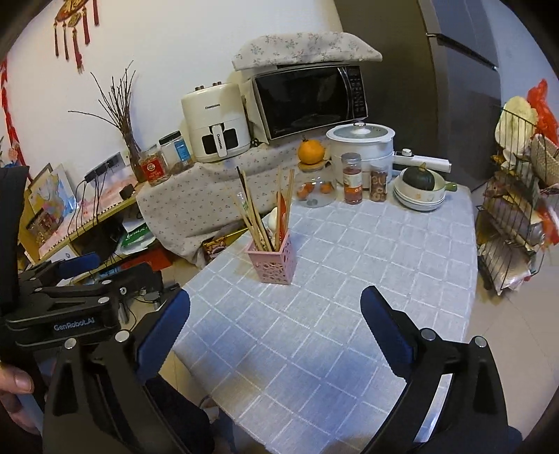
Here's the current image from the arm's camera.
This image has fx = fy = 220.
Report the depth value at the surface at (398, 90). (in cm) Number only.
67.7
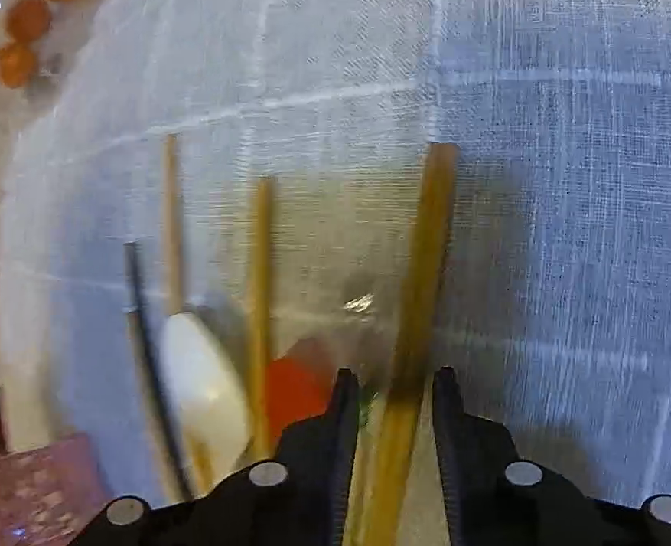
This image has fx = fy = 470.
Report the depth value at the surface at (240, 353). (in cm) Number only.
16.5
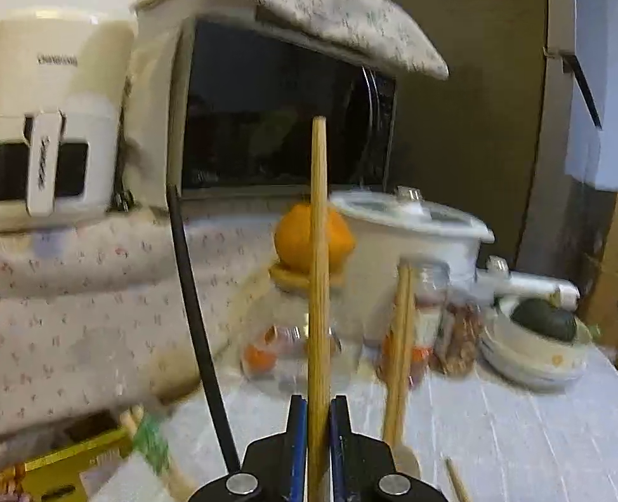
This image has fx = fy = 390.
Report the depth value at the surface at (375, 79). (in cm) Number only.
66.9
